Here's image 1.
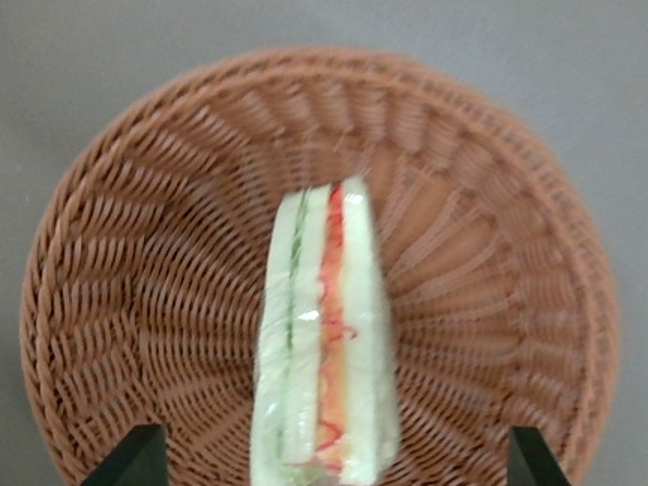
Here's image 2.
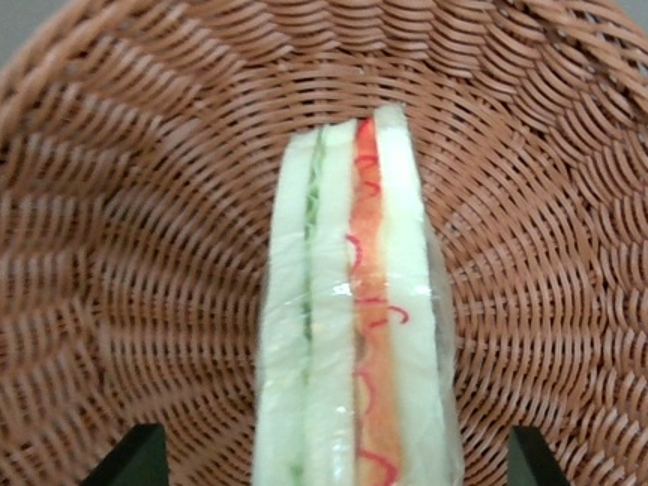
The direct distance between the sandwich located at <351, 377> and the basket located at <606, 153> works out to 13.2 cm.
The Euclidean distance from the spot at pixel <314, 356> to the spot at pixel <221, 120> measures 12.0 cm.
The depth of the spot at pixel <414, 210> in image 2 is 17.9 cm.
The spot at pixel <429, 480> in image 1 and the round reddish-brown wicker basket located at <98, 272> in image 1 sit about 21.7 cm from each other.
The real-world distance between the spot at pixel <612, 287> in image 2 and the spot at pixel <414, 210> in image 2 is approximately 10.8 cm.
